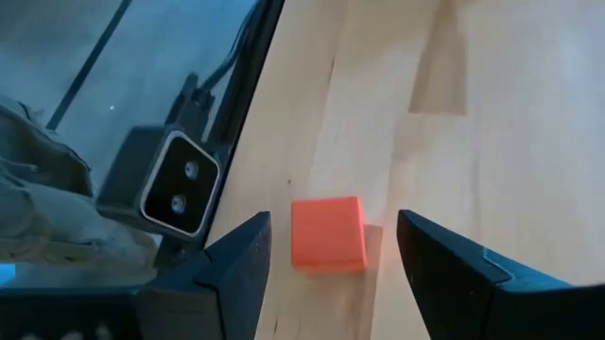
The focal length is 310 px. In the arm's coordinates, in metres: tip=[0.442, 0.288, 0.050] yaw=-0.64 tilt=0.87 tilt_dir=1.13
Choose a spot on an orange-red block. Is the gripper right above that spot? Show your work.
Orange-red block: pixel (329, 234)
Where the gripper would land: (345, 237)
Offset right in the image ≈ -0.007 m
Offset up in the image ≈ 0.001 m
Image right, in the arm's axes = (cos(yaw), sin(yaw)) = (cos(-0.64), sin(-0.64)) = (0.802, -0.597)
Image up, in the arm's axes = (-sin(yaw), cos(yaw)) = (0.597, 0.802)
Move = offset right · image right + offset up · image up = -0.007 · (0.802, -0.597) + 0.001 · (0.597, 0.802) = (-0.005, 0.005) m
Goal = tip + move = (0.442, 0.288) + (-0.005, 0.005) = (0.437, 0.293) m
Length of the move = √((-0.005)² + 0.005²) = 0.007 m
Lined up (within 0.02 m)? 0.007 < 0.02, so yes
